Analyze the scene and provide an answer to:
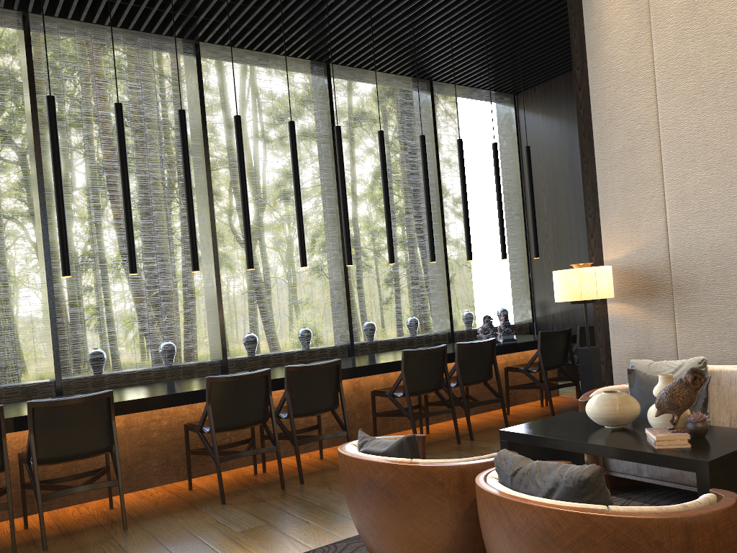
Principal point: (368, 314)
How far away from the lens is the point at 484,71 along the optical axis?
25.8ft

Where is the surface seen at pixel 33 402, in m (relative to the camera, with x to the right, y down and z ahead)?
(-1.88, 0.49, 3.57)

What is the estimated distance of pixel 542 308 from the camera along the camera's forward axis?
870 centimetres

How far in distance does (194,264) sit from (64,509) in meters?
1.95

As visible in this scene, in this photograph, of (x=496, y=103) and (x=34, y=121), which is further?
(x=496, y=103)

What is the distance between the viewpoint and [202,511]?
13.1ft

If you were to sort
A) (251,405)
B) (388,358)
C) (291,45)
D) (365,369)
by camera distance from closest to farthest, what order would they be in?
(251,405) → (365,369) → (388,358) → (291,45)

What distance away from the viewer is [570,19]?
175 inches

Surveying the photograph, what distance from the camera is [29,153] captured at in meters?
5.66

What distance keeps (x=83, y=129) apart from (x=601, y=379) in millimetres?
4832

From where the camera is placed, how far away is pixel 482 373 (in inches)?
220

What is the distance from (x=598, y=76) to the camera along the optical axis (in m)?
4.32

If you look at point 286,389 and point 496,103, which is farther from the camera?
point 496,103

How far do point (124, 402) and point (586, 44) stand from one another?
13.1ft

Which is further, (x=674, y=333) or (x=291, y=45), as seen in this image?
(x=291, y=45)

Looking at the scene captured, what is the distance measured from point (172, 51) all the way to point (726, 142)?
495cm

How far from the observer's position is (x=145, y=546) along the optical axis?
11.3ft

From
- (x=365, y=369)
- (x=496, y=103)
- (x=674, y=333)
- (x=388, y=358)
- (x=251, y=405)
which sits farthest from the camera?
(x=496, y=103)

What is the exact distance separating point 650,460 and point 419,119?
20.3ft

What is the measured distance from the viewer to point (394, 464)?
2.39 m

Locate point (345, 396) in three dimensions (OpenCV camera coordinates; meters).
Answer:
(-0.20, 0.73, 5.65)

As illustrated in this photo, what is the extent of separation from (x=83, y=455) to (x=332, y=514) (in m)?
1.52

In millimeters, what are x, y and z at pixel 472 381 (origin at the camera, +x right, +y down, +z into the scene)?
(903, 581, 5530)
